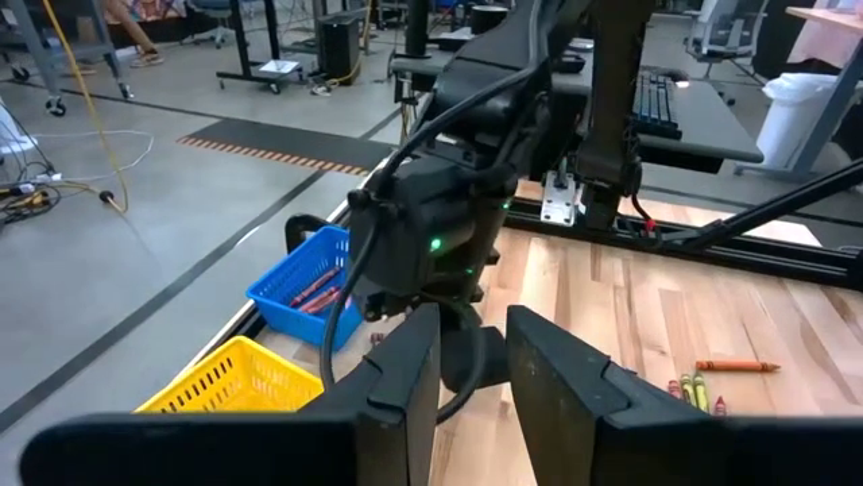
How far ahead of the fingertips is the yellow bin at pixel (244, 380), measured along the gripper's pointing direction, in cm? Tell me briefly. 24.5 centimeters in the pointing direction.
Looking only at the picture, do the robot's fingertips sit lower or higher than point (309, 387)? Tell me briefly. The robot's fingertips are higher in the picture.
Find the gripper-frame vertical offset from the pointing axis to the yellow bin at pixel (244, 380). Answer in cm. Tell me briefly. Shift 20.2 centimeters down.
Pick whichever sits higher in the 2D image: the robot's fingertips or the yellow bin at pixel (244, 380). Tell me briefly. The robot's fingertips are higher in the 2D image.
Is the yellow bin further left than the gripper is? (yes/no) yes
